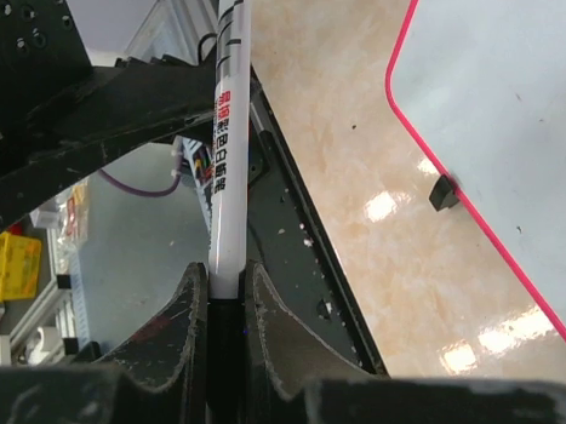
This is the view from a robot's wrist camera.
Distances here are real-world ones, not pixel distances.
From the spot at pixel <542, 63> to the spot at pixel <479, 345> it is 19.4cm.
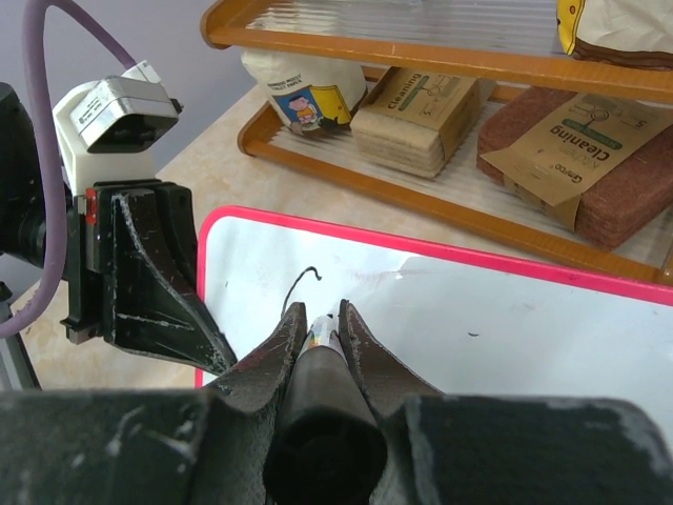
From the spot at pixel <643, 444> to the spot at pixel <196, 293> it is 24.7cm.
